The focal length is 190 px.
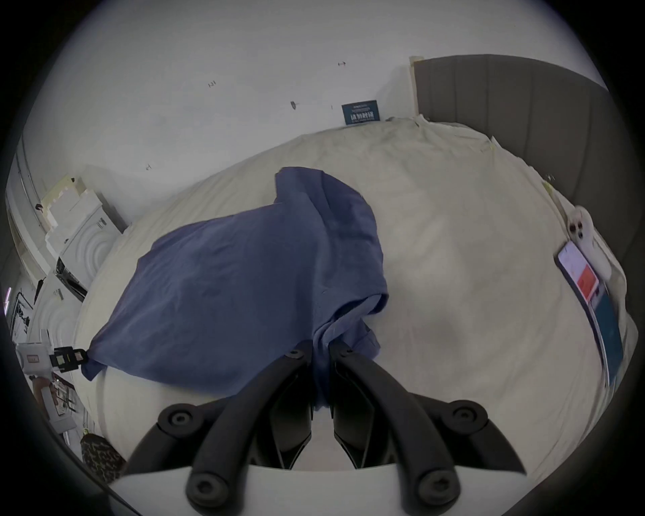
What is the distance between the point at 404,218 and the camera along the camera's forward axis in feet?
0.809

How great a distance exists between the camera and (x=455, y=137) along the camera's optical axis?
388 millimetres

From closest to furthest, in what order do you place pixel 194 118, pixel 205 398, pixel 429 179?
pixel 205 398
pixel 429 179
pixel 194 118

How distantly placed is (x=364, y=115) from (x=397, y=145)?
53.0 cm

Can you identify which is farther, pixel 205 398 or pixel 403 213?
pixel 403 213

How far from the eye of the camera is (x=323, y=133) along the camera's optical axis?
727mm

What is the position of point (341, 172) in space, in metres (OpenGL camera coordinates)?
(0.040, 0.185, -0.382)

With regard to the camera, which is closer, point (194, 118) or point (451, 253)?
point (451, 253)

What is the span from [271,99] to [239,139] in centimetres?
26.2

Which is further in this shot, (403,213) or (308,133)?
(308,133)

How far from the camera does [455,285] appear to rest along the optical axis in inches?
6.70

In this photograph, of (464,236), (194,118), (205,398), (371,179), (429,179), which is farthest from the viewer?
(194,118)

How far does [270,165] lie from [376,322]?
22.93 inches

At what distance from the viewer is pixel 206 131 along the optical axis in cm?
73.1

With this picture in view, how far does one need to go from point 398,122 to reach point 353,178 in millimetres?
532

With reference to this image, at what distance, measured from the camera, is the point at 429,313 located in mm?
163

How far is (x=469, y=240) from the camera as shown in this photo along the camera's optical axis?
0.194 metres

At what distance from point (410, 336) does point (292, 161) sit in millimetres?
547

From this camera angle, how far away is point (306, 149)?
0.594 metres

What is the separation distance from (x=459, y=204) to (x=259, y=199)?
15.28 inches

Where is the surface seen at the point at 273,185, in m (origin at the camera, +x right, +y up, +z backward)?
(-0.118, 0.174, -0.428)

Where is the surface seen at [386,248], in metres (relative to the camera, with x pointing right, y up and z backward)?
(0.078, 0.013, -0.225)

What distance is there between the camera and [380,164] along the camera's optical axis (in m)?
0.366
